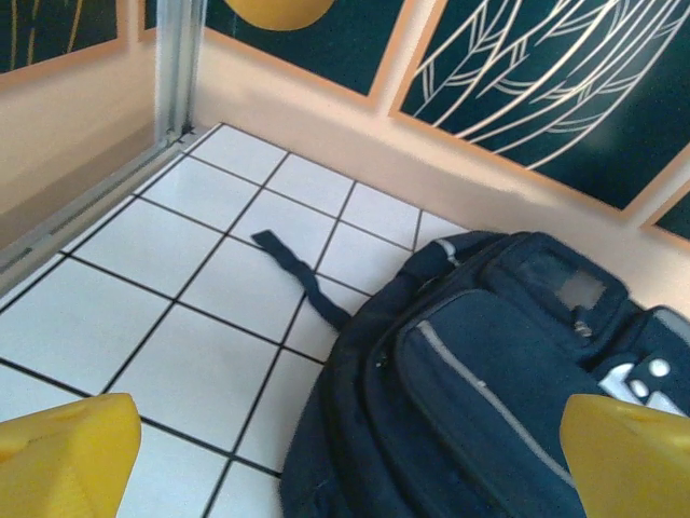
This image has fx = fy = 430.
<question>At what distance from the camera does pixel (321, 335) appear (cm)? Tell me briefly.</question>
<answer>39.0cm or so.</answer>
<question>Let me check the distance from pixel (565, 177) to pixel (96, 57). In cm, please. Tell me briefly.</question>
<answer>I get 53.6cm.</answer>
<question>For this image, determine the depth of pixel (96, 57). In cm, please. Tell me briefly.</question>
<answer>About 41.3cm from the camera.</answer>
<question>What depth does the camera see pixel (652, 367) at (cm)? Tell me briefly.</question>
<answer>36.8cm from the camera.</answer>
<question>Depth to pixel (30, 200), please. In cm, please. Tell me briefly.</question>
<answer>It's about 39.4cm away.</answer>
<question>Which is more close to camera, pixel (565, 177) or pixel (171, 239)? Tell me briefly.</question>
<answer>It's pixel (171, 239).</answer>
